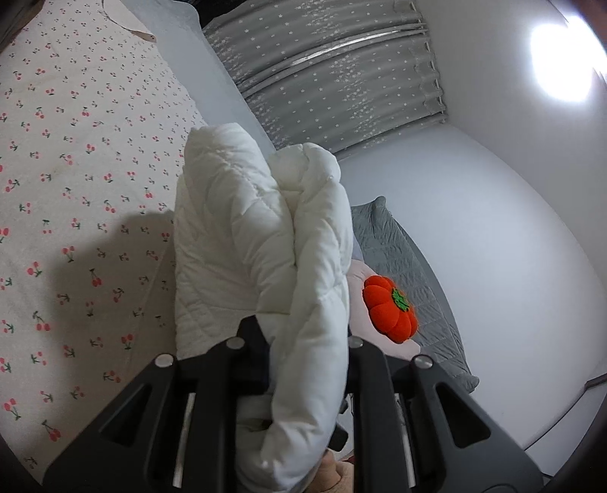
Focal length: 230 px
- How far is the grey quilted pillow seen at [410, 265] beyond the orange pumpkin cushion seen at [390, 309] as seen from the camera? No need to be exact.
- 523mm.
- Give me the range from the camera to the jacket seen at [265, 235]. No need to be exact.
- 93mm.
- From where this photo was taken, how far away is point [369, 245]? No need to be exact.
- 1541mm.
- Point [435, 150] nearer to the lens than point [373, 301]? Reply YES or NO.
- NO.
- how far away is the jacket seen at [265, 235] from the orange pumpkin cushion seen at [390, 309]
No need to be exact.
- 890mm.
